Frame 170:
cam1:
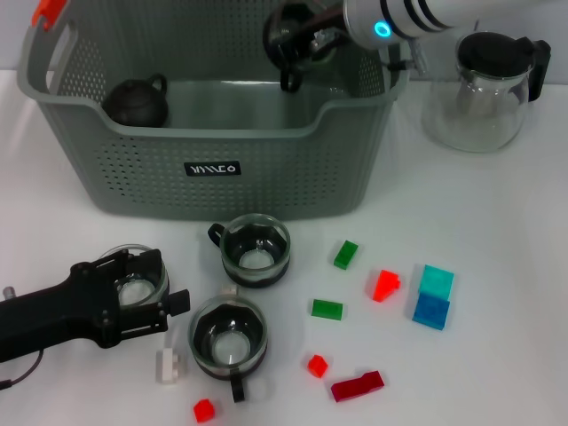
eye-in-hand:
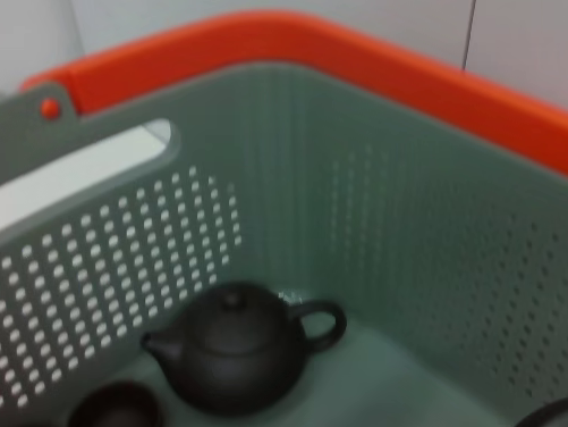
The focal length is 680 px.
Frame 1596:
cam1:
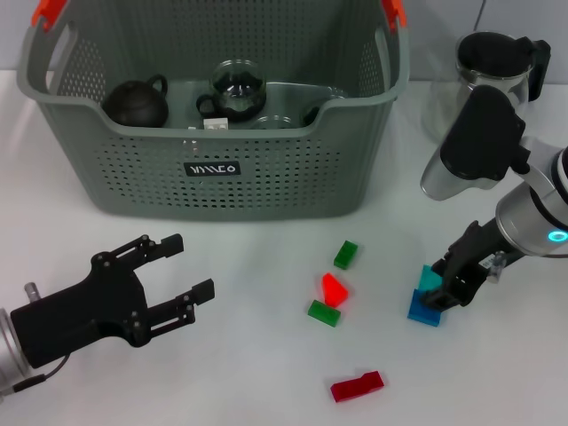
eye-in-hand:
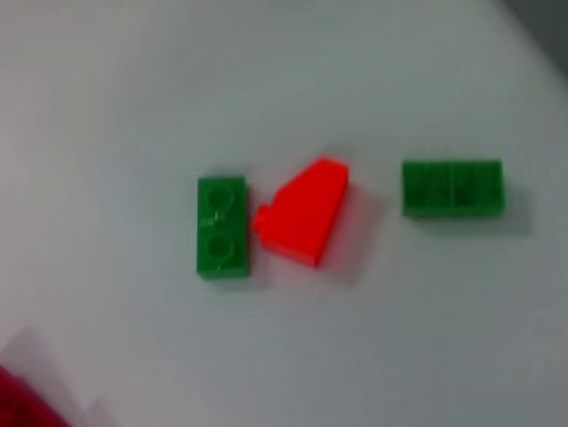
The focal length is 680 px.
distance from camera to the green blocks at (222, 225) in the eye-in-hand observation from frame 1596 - 22.5 cm
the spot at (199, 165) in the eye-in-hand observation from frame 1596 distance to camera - 23.9 cm
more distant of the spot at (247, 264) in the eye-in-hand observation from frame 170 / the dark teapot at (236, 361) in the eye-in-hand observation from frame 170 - the spot at (247, 264) in the eye-in-hand observation from frame 170
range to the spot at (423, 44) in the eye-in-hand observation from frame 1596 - 24.5 cm
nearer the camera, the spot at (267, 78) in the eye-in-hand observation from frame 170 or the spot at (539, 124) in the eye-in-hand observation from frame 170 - the spot at (539, 124) in the eye-in-hand observation from frame 170
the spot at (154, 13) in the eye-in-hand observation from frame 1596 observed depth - 25.5 cm
